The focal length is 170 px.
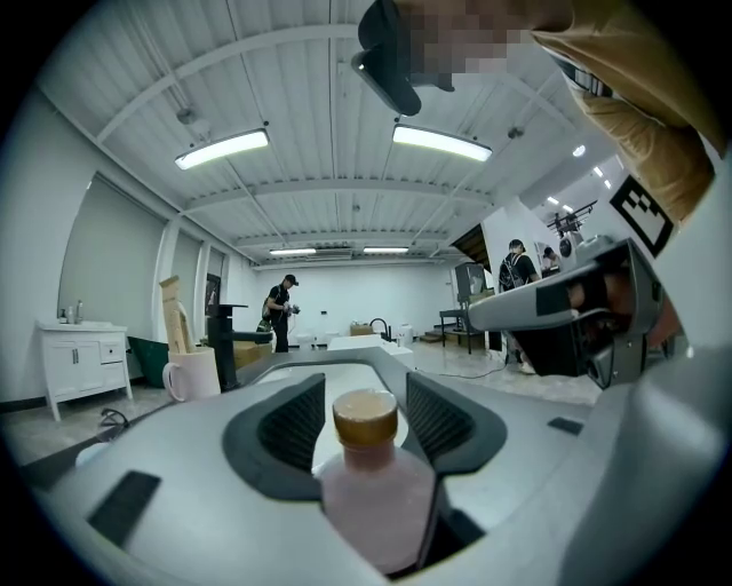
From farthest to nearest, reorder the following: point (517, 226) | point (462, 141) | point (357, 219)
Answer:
point (357, 219), point (517, 226), point (462, 141)

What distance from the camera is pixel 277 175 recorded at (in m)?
2.002

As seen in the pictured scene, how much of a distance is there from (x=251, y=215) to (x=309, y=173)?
58.92 inches

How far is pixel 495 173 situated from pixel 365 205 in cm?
241.8

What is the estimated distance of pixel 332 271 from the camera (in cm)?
456.0

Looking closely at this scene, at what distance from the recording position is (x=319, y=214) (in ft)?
10.457

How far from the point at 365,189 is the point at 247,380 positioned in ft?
8.756

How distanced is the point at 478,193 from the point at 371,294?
3.364m

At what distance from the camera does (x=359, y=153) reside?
1.900 metres

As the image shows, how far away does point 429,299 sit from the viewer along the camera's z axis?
184.51 inches

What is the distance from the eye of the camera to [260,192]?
2.035 metres

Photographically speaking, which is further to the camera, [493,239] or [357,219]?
[357,219]

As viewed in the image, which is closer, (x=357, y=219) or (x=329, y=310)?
(x=357, y=219)

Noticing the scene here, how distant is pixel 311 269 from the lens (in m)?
4.530

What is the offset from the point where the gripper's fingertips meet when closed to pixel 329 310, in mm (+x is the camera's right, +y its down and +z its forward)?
(-981, 458, 4388)

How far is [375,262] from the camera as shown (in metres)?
4.600

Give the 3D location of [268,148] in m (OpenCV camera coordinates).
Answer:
(-1.156, -1.685, 1.520)

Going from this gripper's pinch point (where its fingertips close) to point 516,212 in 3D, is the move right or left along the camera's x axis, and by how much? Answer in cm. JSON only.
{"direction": "right", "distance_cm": 246.0}

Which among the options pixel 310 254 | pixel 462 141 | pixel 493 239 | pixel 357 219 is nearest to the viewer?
pixel 462 141

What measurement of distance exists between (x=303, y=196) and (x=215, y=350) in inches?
115.71

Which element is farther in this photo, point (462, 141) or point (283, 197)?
point (283, 197)

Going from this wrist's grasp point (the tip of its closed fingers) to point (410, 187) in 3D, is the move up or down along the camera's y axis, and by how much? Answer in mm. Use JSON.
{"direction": "up", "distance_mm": 1728}

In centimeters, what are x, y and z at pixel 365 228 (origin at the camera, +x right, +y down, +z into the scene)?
(-3.2, -152.6, 403.1)

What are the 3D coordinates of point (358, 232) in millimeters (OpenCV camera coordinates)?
(-195, -1398, 3997)

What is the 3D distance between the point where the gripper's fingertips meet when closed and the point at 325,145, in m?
2.459

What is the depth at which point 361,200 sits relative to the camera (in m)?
2.919

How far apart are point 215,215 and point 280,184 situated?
1.533m
